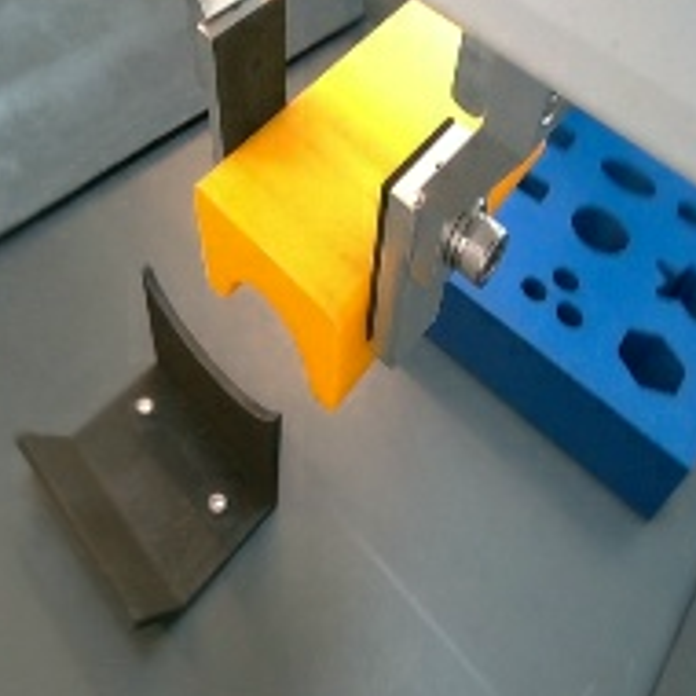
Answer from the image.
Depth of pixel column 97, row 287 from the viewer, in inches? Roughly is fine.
17 in.
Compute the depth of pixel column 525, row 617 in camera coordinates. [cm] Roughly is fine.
35 cm.
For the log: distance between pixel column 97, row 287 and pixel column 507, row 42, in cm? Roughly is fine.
42 cm.
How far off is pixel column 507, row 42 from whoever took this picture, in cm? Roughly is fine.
7 cm.
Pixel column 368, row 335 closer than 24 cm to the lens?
Yes.
